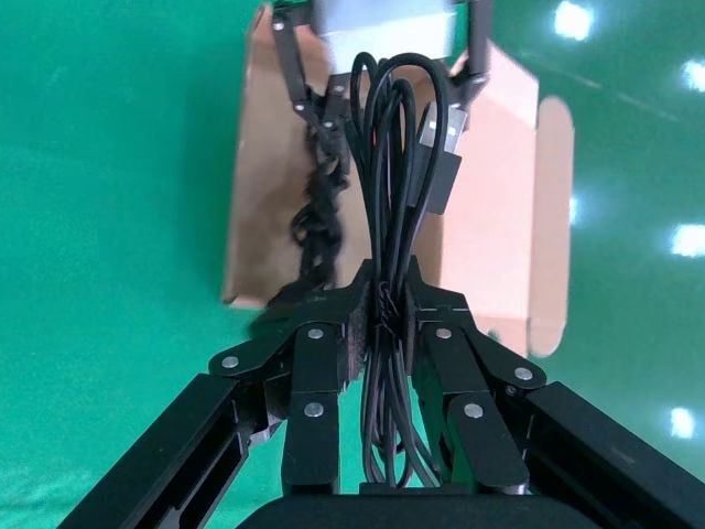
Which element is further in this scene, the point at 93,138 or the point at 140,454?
the point at 93,138

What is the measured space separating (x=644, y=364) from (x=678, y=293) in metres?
0.119

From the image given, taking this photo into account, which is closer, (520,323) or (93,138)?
(93,138)

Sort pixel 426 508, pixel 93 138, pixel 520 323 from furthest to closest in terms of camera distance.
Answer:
pixel 520 323
pixel 93 138
pixel 426 508

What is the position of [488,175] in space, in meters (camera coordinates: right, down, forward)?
(0.149, -0.097, 0.524)

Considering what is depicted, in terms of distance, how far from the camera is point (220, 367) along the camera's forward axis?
0.340 ft

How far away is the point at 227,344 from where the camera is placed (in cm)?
39.3

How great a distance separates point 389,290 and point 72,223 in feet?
0.994

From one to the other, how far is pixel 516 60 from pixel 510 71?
0.022m

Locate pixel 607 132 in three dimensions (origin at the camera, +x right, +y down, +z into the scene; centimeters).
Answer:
(32.7, -16.9, 61.0)

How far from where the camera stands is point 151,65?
0.383 meters

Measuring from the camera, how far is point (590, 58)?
604 mm

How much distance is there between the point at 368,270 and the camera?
150 mm

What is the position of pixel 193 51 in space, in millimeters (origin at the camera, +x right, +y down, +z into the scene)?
(-131, -176, 398)

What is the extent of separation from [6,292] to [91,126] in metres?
0.135

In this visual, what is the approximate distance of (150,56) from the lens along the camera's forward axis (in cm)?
38.3

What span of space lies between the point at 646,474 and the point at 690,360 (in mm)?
726

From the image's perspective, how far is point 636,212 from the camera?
625 mm

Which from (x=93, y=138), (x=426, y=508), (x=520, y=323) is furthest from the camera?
(x=520, y=323)

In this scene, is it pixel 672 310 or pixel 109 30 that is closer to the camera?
pixel 109 30

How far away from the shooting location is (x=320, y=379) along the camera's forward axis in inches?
3.81

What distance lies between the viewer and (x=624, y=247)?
611 millimetres

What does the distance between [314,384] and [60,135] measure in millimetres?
352
